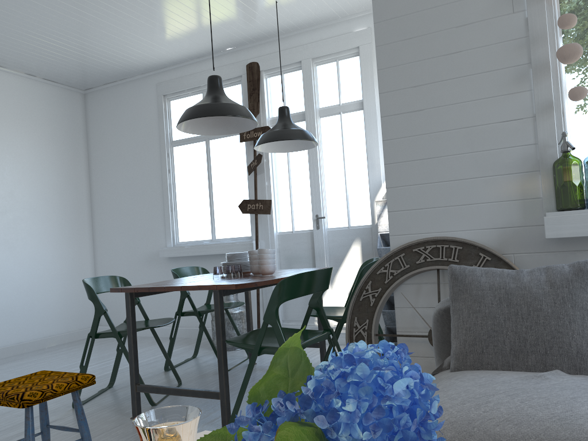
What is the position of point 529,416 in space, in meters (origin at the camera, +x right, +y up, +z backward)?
(0.78, -0.62, -1.69)

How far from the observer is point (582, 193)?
5.33 meters

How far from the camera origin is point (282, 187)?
6.23 meters

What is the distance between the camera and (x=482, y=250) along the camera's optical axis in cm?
283

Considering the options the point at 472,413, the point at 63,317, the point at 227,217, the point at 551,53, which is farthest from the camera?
the point at 63,317

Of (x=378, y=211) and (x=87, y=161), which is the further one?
(x=87, y=161)

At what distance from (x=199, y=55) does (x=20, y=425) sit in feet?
15.6

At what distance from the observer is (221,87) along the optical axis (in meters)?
4.05

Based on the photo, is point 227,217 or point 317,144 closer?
point 317,144

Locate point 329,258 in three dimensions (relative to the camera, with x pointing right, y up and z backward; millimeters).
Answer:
(412, -331, -5934)

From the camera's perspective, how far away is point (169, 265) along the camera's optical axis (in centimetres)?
696

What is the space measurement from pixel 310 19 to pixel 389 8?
2.85 meters

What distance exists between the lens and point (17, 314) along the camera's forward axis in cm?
648

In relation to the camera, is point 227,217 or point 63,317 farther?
point 63,317

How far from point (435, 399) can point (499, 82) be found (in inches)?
112

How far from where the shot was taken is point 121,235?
7.37 metres

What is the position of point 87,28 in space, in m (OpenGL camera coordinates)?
(-2.27, 2.21, -5.61)

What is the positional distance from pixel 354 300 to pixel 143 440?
2508 mm

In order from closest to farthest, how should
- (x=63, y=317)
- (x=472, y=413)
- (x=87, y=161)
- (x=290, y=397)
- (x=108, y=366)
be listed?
(x=290, y=397) → (x=472, y=413) → (x=108, y=366) → (x=63, y=317) → (x=87, y=161)

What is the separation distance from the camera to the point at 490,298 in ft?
7.58

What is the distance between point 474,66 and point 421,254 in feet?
3.66

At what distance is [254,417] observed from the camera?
0.42 m

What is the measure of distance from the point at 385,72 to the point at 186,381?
10.2 feet
